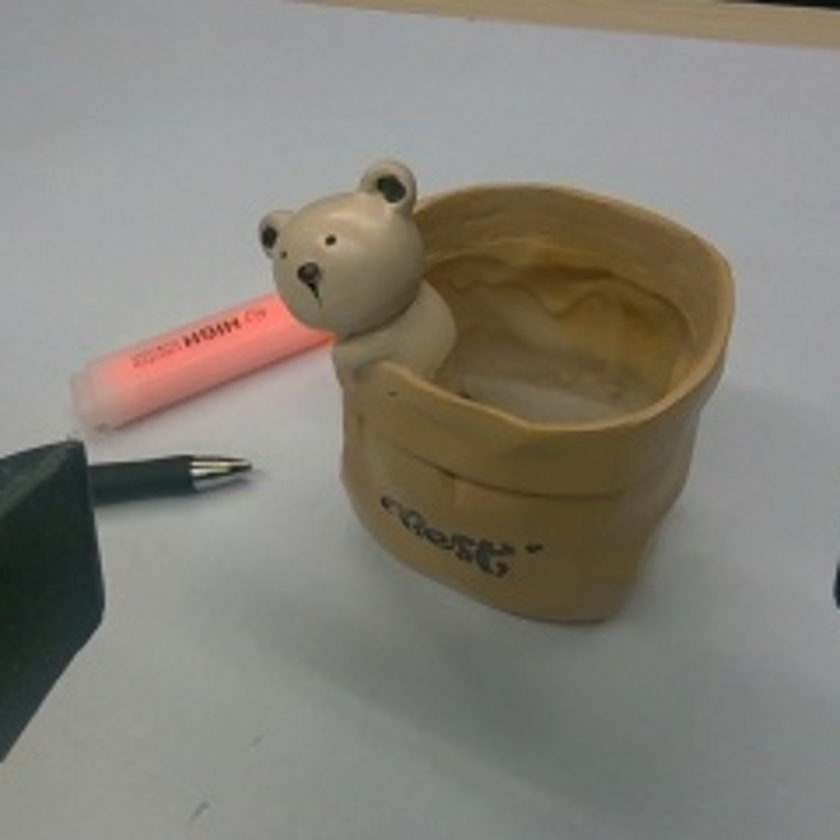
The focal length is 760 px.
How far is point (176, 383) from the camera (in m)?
0.239
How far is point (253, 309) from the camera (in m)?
0.249
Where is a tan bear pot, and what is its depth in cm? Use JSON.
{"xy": [516, 463], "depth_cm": 13.4}
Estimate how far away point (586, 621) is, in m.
0.180
